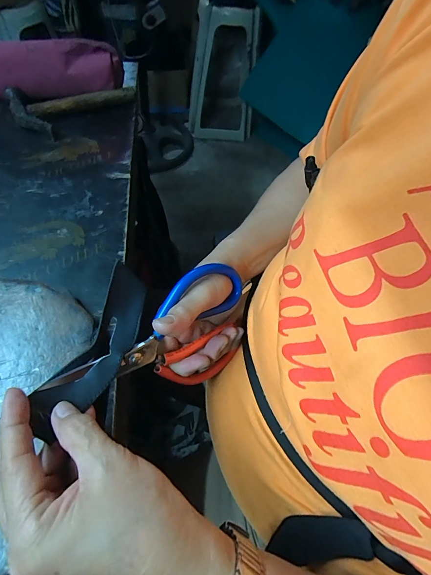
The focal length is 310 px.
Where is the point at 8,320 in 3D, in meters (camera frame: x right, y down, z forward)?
(-0.188, 0.029, 0.262)

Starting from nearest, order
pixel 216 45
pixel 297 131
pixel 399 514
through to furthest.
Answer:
pixel 399 514 → pixel 216 45 → pixel 297 131

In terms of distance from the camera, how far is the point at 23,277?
0.996 ft

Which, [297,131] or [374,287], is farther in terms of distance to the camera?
[297,131]

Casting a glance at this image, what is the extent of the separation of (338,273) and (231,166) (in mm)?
1474

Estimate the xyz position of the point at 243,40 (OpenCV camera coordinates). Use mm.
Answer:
(130, -1218, 1498)

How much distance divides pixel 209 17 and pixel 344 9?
0.570 metres

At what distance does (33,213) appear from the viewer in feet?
1.144

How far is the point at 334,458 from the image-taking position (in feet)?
0.589

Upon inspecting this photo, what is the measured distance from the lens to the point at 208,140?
5.245 ft

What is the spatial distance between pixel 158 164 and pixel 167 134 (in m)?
0.203

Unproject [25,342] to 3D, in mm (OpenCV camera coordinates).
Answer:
(-166, 47, 254)

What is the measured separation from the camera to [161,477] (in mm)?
171

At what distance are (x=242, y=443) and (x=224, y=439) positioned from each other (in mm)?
25

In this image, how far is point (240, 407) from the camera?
288 mm

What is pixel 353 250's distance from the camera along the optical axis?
0.633 feet

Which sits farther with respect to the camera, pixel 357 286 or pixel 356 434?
pixel 357 286

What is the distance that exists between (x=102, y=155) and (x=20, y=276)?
0.209 m

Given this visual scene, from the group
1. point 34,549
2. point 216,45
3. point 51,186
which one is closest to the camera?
point 34,549

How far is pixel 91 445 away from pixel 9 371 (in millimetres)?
124

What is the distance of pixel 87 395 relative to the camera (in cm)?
21.1

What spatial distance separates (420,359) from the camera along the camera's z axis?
0.151 meters

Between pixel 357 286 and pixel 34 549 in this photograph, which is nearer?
pixel 34 549
